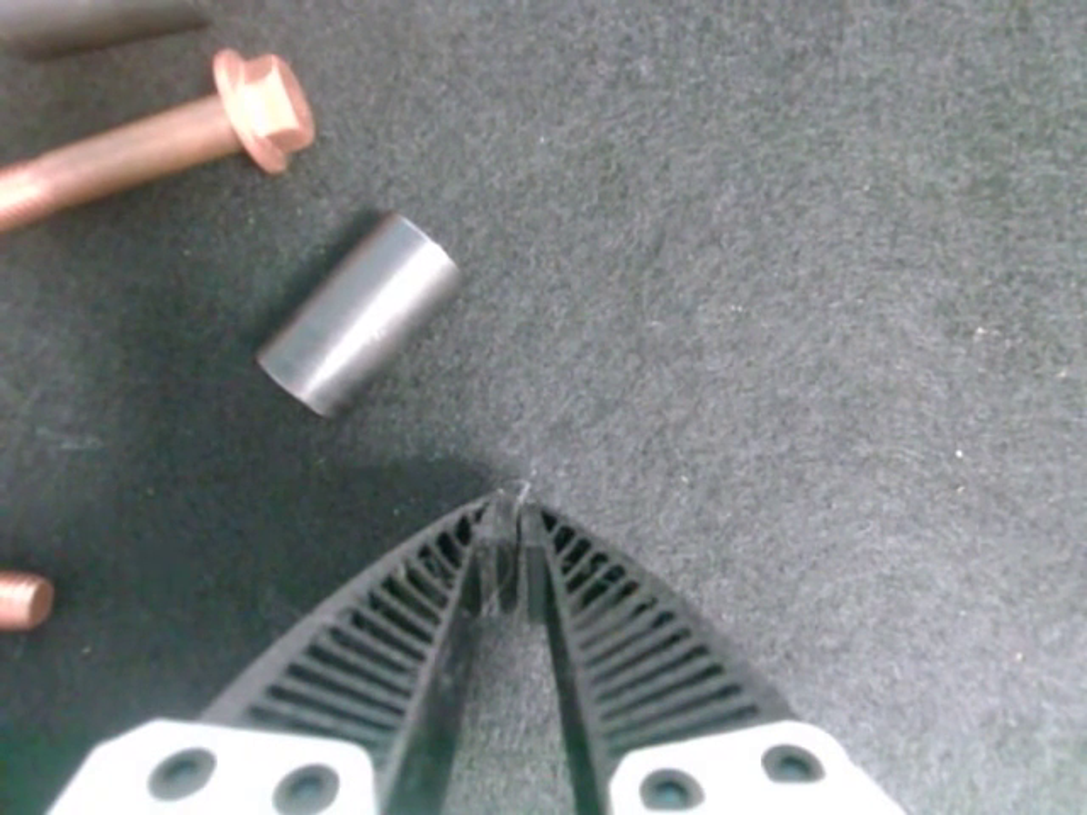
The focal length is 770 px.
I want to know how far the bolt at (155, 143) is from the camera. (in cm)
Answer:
13.6 cm
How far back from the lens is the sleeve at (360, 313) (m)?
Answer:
0.127 m
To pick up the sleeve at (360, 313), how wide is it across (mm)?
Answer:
17 mm
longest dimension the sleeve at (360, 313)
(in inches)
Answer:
1.3 in
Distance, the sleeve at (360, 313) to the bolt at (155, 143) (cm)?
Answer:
4.9 cm
